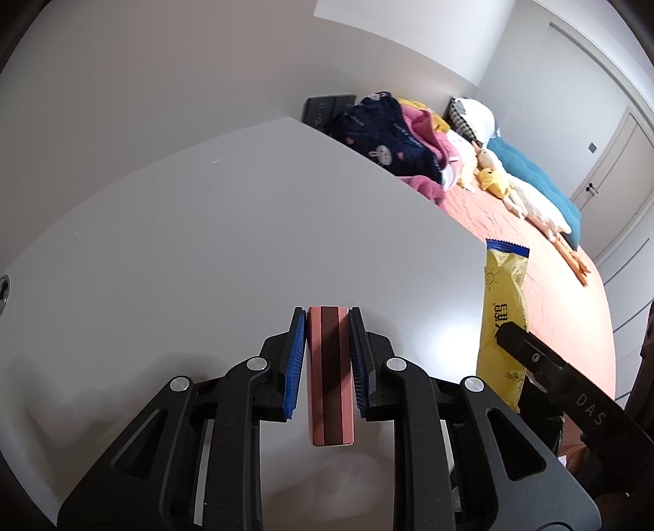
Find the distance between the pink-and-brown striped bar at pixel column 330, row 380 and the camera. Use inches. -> The depth is 3.9 inches.
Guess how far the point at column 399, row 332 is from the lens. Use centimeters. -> It's roughly 21.9 centimeters from the lens.
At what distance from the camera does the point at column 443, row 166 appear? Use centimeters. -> Roughly 52.7 centimeters from the viewpoint.
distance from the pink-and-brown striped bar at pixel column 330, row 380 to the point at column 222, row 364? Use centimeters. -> ~10.7 centimeters
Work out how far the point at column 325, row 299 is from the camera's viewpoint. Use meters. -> Depth: 0.223 meters.
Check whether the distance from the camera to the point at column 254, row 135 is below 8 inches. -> no
